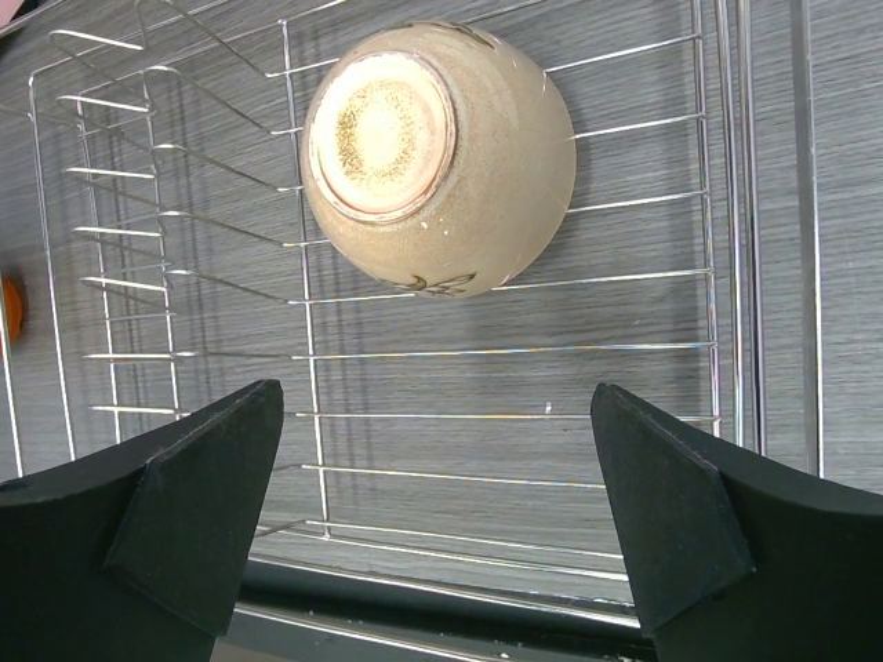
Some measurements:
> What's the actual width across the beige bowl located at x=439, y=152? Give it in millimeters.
The beige bowl located at x=439, y=152: about 106 mm.
